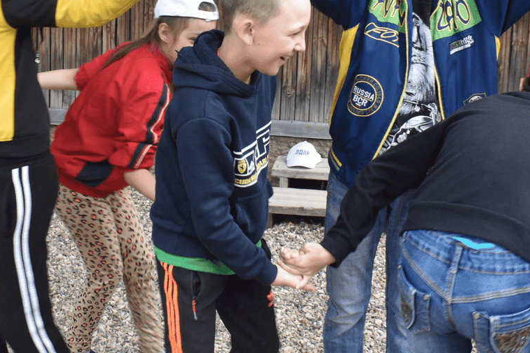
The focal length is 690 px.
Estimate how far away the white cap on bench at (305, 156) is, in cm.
496.5
